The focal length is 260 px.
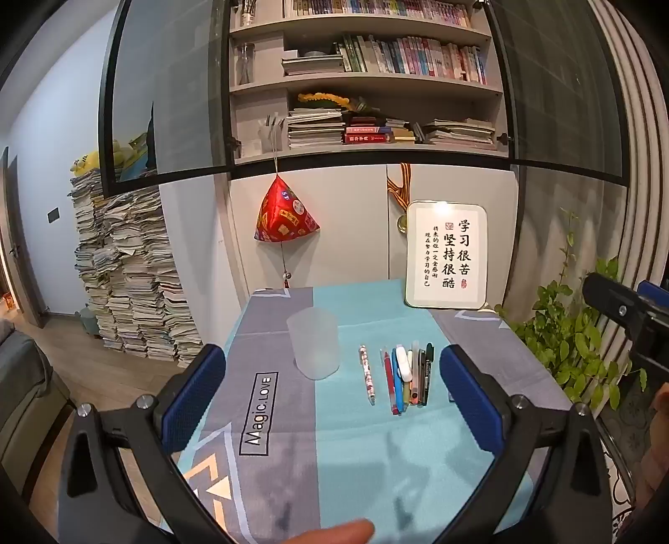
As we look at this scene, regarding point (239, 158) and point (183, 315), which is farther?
point (183, 315)

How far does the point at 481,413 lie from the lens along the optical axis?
0.07 metres

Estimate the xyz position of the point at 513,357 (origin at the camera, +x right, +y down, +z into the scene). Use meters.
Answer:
(0.317, 0.152, 0.361)

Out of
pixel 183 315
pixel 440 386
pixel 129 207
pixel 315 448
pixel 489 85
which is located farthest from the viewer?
pixel 183 315

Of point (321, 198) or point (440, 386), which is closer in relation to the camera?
point (440, 386)

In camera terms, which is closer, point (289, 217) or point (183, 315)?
point (289, 217)

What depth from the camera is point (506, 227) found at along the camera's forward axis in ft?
2.71

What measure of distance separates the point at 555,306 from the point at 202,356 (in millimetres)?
748

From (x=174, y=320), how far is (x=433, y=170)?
122.9 centimetres

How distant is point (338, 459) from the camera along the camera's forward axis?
25.0 centimetres

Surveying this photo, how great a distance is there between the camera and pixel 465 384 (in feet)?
0.27

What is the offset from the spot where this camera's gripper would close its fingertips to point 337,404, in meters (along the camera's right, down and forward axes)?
(0.002, 0.153, 0.203)

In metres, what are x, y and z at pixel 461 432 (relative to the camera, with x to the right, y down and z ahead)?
(0.164, 0.209, 0.258)

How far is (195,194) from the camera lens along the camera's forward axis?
70.4 cm

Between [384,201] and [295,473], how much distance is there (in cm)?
75.6

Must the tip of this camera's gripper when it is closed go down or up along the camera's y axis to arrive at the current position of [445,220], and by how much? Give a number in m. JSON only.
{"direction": "up", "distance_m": 0.153}

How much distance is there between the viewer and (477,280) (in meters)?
0.51

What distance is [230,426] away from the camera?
0.956 ft

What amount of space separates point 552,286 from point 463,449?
0.54 meters

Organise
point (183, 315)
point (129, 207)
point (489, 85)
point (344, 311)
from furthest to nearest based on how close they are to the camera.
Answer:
point (183, 315) > point (129, 207) > point (489, 85) > point (344, 311)

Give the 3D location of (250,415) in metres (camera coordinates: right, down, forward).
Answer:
(-0.124, 0.205, 0.314)

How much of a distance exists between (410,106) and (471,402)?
112.8cm

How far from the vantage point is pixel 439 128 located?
80.9 cm

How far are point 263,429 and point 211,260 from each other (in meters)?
0.65

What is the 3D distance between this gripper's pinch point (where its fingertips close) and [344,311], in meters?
0.43

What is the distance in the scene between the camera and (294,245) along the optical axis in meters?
0.85

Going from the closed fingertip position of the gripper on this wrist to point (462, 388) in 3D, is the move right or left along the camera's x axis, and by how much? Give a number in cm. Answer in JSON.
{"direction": "right", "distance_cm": 5.0}
